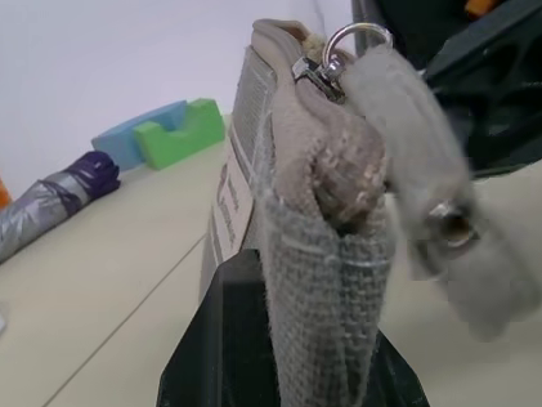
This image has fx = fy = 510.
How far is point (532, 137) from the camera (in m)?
0.10
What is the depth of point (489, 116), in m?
0.10
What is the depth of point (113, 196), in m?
0.59
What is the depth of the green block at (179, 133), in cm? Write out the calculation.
Actual span ≈ 11.0 cm
Edge pixels: (141, 150), (221, 116)
Span in the image = sqrt((221 - 141)^2 + (150 - 116)^2) = 87 px
Depth = focal length * actual span / span in the image = 510 * 11.0 / 87 = 64.5 cm
